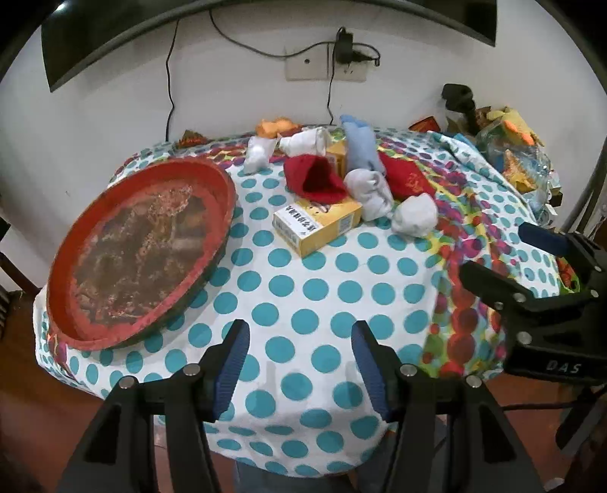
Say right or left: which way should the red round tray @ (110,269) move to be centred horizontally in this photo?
Right.
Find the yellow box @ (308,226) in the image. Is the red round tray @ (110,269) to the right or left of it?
Left.
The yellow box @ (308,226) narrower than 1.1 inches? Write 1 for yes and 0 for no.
0
